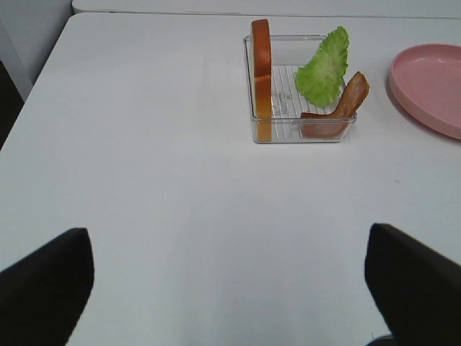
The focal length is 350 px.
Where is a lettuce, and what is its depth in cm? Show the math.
Position in the image: (319, 79)
Opposite edges: (305, 98), (347, 48)
Apparent span = √((347 - 305)² + (98 - 48)²) = 65 px
Real span ≈ 9.2 cm
Depth = focal length × real span / apparent span = 350 × 9.2 / 65 = 49.5 cm
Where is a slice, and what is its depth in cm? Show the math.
Position in the image: (261, 71)
Opposite edges: (260, 19), (263, 141)
Apparent span = √((263 - 260)² + (141 - 19)²) = 122 px
Real span ≈ 15.3 cm
Depth = focal length × real span / apparent span = 350 × 15.3 / 122 = 43.9 cm
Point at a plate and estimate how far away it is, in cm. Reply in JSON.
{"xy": [425, 75], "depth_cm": 57.6}
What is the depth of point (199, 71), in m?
0.578
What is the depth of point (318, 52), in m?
0.569
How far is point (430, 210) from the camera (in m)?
0.421
